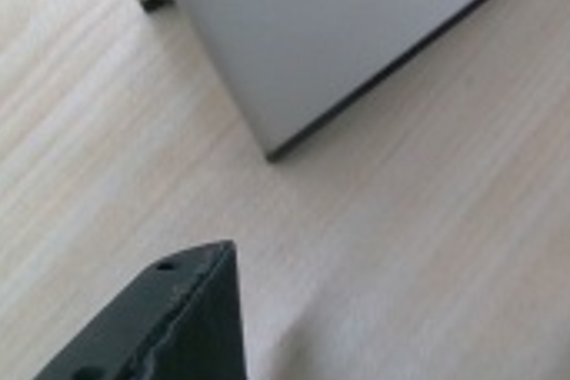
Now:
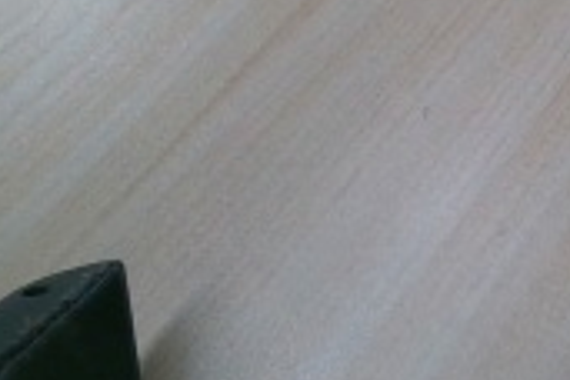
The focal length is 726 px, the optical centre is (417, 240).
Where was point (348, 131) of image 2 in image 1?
[398, 98]
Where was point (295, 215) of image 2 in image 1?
[350, 171]
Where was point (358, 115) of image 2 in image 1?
[408, 82]
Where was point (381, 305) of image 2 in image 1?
[420, 252]
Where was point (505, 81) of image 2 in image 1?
[541, 54]
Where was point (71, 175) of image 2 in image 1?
[163, 130]
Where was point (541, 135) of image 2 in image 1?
out of view
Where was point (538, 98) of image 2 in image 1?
out of view
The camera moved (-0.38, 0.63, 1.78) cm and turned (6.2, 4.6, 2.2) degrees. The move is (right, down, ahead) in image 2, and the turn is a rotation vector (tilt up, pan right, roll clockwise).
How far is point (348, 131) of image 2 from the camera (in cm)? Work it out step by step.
Same point in image 1: (398, 98)
Lens distortion: small
Without the rotation = (398, 98) rotated by (-6.2, -4.6, -2.2) degrees = (336, 180)
Disparity in y = 180 - 131 = 49 px
Pixels from centre = 180 - 240 = -60 px
Depth = (focal length * move down - pixels from centre * move ahead) / disparity = (726 * 0.63 - (-60) * 1.78) / 49 = (457.38 - (-106.8)) / 49 = 564.18 / 49 = 11.5 cm
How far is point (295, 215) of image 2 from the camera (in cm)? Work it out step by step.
Same point in image 1: (350, 171)
Lens distortion: small
Without the rotation = (350, 171) rotated by (-6.2, -4.6, -2.2) degrees = (290, 253)
Disparity in y = 253 - 215 = 38 px
Pixels from centre = 253 - 240 = 13 px
Depth = (focal length * move down - pixels from centre * move ahead) / disparity = (726 * 0.63 - 13 * 1.78) / 38 = (457.38 - 23.14) / 38 = 434.24 / 38 = 11.4 cm
